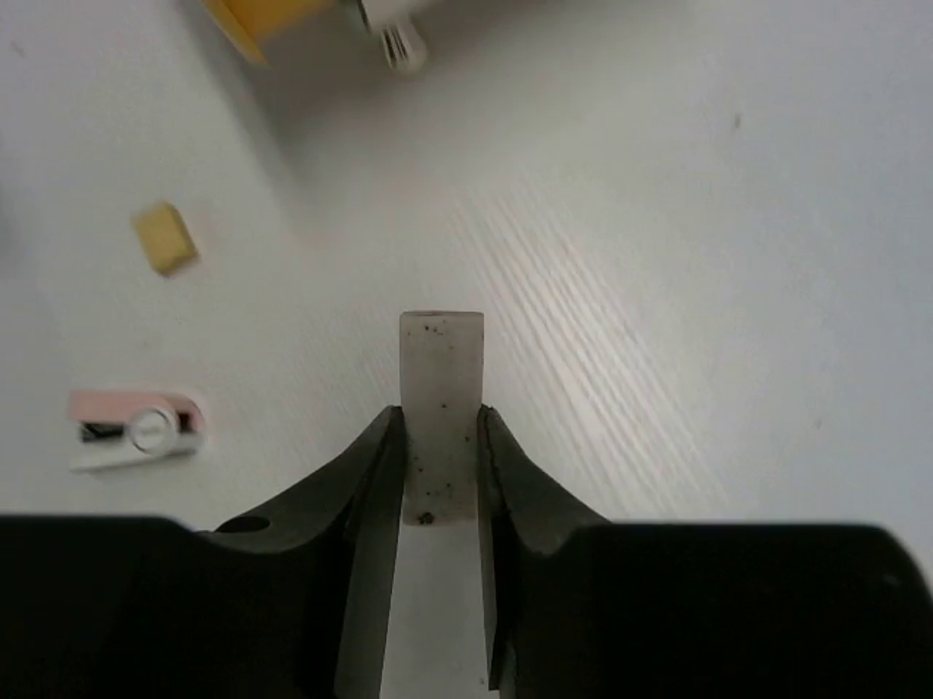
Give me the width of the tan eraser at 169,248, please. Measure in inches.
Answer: 1.0 inches
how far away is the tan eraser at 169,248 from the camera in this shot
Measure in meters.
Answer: 0.298 meters
